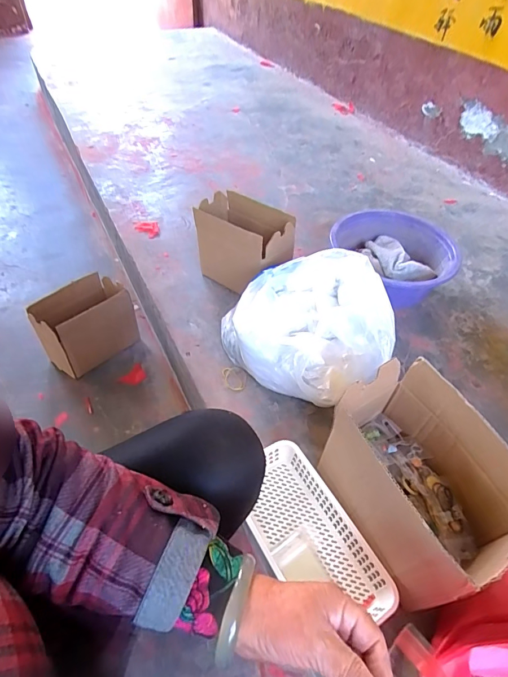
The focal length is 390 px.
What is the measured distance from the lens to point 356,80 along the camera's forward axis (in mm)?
1621

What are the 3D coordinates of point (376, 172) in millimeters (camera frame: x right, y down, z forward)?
(428, -579, 1366)

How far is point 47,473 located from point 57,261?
47.19 inches

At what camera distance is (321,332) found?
715 mm

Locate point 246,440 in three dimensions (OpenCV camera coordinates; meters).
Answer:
(-0.008, 0.111, 0.425)

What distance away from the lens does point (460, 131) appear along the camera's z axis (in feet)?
4.308

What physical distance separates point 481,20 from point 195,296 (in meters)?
1.189

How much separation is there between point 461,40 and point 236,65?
117.0 centimetres

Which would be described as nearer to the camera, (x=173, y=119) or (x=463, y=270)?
(x=463, y=270)

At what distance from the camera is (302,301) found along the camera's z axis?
2.500ft

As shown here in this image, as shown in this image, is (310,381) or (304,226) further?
(304,226)

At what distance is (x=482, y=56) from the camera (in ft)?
3.822

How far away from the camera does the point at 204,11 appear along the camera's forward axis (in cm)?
222.5

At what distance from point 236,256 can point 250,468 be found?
545 millimetres

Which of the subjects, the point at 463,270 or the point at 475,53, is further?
the point at 475,53

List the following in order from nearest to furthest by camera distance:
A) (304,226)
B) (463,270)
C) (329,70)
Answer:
(463,270), (304,226), (329,70)

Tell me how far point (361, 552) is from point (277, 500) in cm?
14.4

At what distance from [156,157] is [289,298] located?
94.6 centimetres

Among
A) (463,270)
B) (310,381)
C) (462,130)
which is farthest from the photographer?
(462,130)

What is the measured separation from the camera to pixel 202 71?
198.5cm

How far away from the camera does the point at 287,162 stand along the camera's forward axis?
4.479 feet

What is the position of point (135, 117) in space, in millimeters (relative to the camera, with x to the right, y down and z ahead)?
(-510, -950, 1681)

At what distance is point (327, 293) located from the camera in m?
0.766
